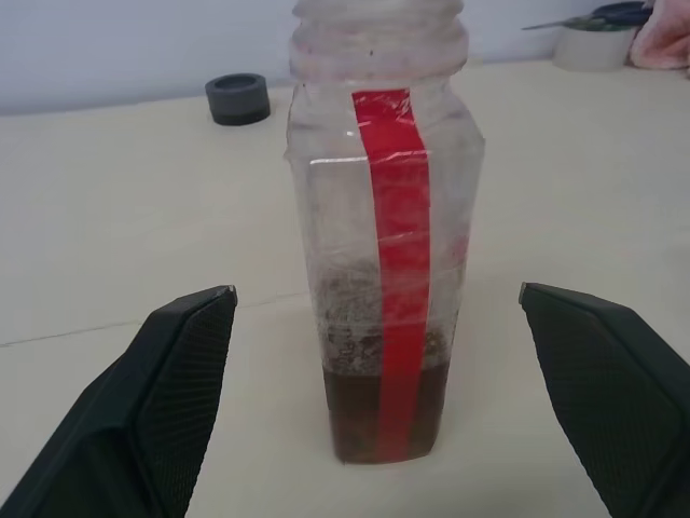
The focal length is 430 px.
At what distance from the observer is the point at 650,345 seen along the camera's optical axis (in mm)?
68

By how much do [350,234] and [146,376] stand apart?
5.7 centimetres

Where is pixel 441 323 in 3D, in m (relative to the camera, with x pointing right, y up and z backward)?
(0.026, -0.019, -0.126)

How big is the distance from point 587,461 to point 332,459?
0.114 m

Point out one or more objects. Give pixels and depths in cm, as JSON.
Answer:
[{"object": "drink", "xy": [382, 416], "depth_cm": 14.8}]

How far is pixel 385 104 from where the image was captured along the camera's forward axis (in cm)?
9.7

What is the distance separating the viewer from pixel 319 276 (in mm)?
118

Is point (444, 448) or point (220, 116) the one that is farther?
point (220, 116)

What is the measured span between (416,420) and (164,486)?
0.337ft

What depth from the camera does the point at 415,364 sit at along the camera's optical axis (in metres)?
0.133

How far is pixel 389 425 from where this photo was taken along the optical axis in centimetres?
15.1

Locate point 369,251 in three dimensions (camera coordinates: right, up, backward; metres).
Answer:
(0.004, 0.002, -0.108)

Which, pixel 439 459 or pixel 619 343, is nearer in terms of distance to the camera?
pixel 619 343

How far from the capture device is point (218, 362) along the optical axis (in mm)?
88

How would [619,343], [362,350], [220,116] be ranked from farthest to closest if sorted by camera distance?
[220,116]
[362,350]
[619,343]

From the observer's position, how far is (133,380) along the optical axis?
0.204ft

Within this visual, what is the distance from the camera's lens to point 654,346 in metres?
0.068
